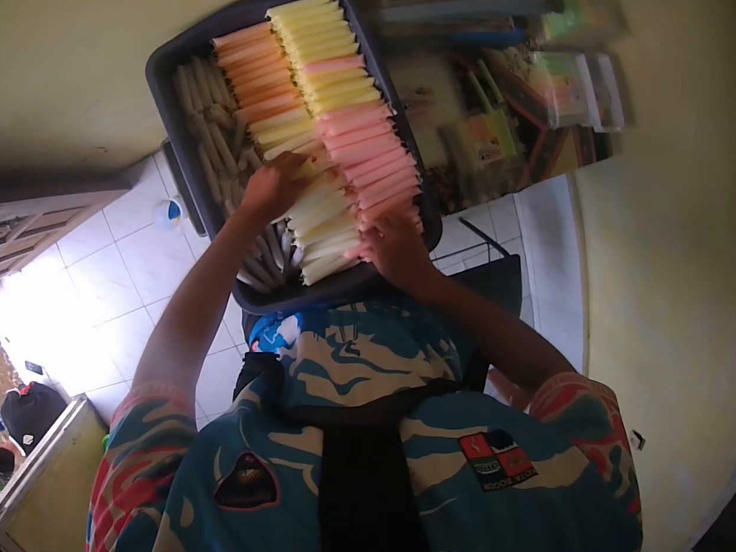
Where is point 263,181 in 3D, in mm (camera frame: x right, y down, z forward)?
(-149, -138, 496)

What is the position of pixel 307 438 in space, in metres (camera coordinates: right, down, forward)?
(-0.044, 0.132, 0.268)

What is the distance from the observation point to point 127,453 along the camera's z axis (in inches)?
9.04

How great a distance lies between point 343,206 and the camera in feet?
1.921

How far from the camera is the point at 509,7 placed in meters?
0.553

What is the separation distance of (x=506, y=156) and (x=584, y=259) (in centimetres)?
81.4

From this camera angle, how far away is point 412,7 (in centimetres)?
51.3

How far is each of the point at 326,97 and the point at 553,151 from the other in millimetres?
593

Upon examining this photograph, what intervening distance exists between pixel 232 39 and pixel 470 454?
25.95 inches

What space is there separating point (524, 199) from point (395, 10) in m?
1.176

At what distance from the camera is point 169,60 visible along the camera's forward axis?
441mm

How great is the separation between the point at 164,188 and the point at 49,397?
1499mm

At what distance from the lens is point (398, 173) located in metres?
0.555

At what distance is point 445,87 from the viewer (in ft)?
2.204

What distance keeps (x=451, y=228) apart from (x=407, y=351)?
1108 millimetres

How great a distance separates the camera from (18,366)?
1.561 metres

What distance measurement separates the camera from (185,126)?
50.3cm

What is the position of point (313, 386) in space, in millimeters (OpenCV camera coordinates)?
(-53, 115, 361)
